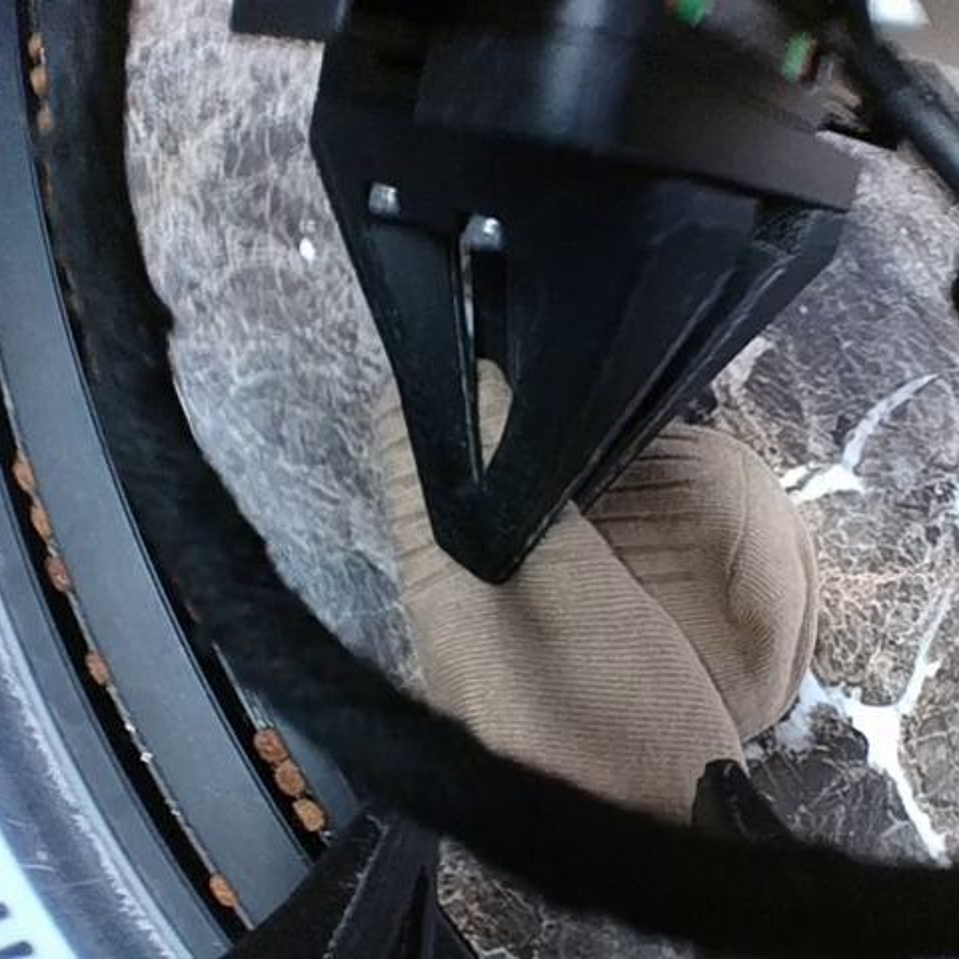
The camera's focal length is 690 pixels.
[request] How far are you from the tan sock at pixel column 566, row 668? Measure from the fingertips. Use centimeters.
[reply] 2.8
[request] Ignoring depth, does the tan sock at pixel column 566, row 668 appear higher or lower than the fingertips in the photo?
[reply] higher
